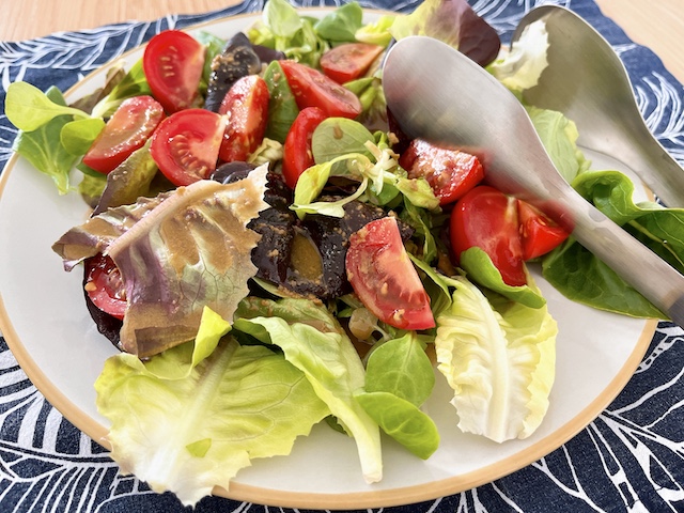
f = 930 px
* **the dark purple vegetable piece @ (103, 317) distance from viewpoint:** 344 millimetres
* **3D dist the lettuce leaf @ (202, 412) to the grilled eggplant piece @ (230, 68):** 170 millimetres
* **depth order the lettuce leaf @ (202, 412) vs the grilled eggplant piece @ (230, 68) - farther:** the grilled eggplant piece
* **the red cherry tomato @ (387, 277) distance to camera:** 354 millimetres
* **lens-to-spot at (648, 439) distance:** 364 millimetres
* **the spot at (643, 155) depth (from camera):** 423 millimetres
